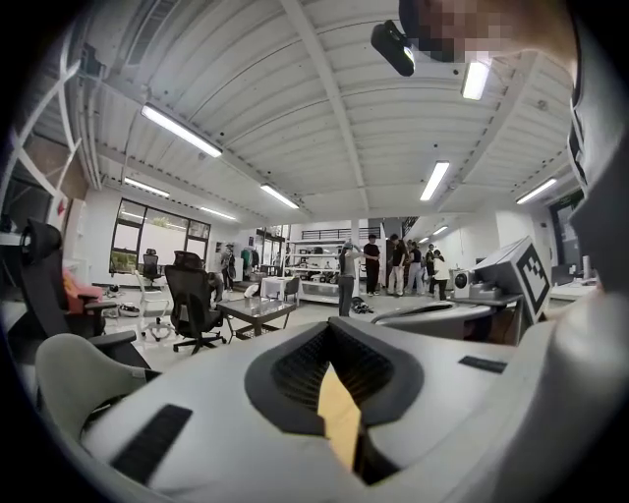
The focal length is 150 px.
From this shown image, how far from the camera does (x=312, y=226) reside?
479.6 centimetres

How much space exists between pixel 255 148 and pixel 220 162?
2.580 feet

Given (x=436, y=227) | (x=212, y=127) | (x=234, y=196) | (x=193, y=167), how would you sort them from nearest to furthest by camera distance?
(x=212, y=127), (x=193, y=167), (x=234, y=196), (x=436, y=227)

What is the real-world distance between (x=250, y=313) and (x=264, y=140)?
2143 millimetres

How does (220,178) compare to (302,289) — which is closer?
(220,178)

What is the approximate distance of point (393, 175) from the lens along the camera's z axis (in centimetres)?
237.1

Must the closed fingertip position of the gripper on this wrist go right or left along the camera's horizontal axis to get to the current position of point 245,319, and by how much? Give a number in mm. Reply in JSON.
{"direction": "left", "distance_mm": 645}

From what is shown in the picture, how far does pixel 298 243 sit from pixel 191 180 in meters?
3.079

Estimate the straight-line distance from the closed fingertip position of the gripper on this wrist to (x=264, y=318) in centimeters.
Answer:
123.3

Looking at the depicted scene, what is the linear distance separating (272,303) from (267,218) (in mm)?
3770

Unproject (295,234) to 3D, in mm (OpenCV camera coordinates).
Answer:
(-888, -455, 4783)

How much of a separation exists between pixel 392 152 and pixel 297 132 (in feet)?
4.506

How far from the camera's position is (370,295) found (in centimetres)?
402.6

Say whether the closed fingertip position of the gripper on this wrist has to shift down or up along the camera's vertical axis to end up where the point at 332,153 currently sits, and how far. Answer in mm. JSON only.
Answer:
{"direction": "up", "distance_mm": 1475}

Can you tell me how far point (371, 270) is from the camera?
150.32 inches

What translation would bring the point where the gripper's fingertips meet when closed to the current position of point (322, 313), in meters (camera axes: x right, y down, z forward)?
(0.001, 1.366, 2.915)

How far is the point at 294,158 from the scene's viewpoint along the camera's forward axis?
2.129 meters

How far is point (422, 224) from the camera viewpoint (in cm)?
438.8

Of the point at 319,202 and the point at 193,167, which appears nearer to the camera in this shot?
the point at 193,167

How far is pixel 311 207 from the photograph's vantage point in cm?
413.0

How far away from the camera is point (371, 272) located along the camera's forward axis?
382.4 cm

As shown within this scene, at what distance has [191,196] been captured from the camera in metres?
2.841

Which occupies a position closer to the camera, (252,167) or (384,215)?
(252,167)

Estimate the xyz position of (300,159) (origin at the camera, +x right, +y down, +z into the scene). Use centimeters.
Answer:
(-35.5, -141.7, 214.7)

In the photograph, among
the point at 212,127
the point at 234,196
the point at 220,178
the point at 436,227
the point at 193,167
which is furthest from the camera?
the point at 436,227

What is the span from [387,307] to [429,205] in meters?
2.843

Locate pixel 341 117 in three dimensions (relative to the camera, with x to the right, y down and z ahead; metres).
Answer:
(0.198, -1.368, 1.241)
